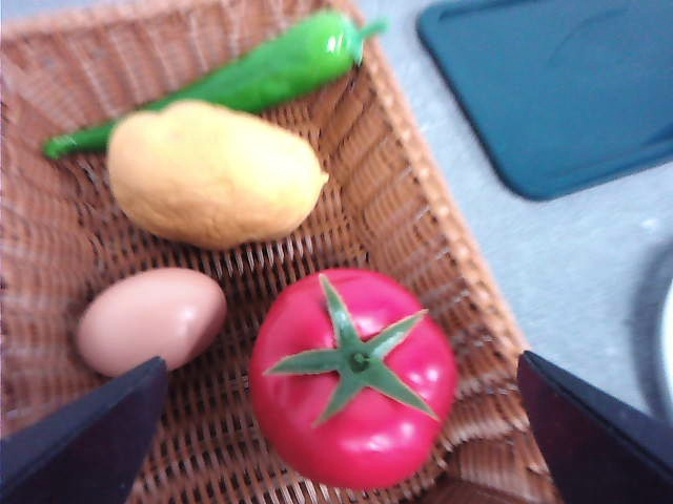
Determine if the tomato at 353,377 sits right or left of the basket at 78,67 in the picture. right
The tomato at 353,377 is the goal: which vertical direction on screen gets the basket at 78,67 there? down
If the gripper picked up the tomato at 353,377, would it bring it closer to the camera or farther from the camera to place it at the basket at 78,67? farther
